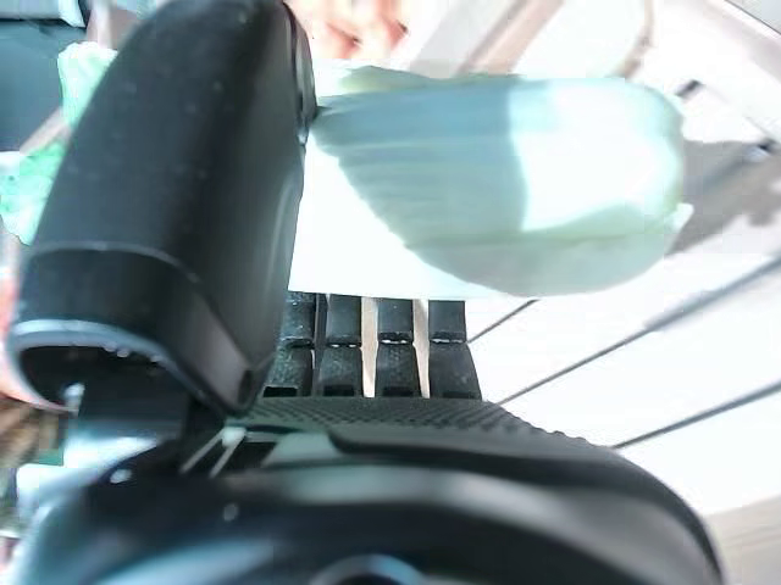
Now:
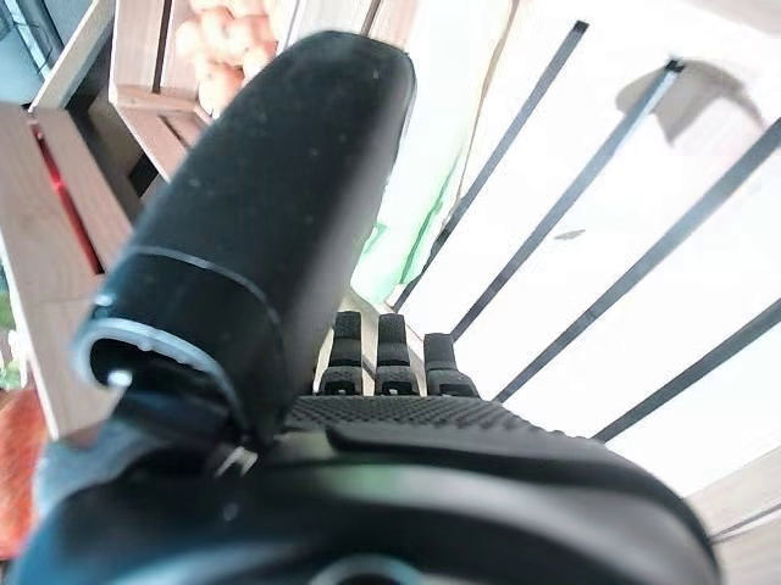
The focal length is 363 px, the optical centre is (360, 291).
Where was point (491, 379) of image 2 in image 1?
[509, 375]
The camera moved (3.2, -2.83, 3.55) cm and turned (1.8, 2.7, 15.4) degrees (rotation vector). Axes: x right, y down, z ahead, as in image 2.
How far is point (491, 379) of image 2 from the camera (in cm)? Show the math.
Same point in image 1: (509, 375)
Lens distortion: small
Without the rotation = (509, 375) rotated by (-1.8, -2.7, -15.4) degrees = (508, 345)
Parallax in y = 345 - 379 = -34 px
Pixels from centre = 345 - 291 = 54 px
Depth = (focal length * move down - pixels from centre * move ahead) / parallax = (363 * (-2.83) - 54 * 3.55) / (-34) = (-1027.29 - 191.7) / (-34) = -1218.99 / (-34) = 35.9 cm
